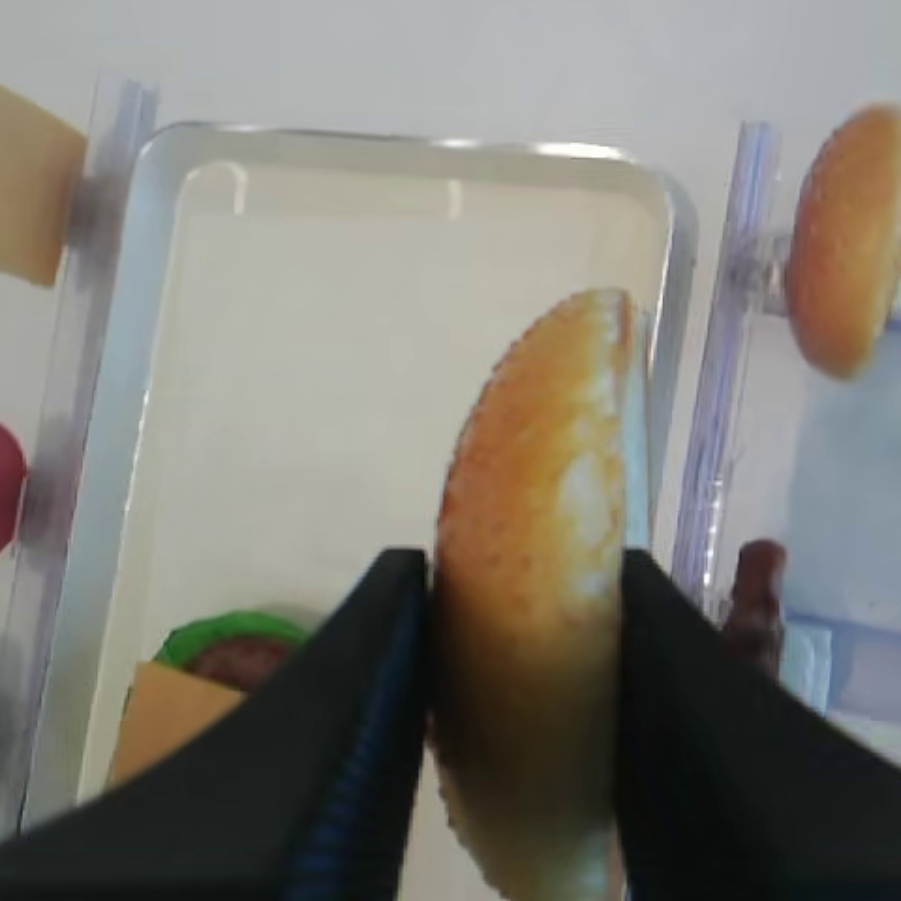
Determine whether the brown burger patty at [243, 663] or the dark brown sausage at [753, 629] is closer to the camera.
the dark brown sausage

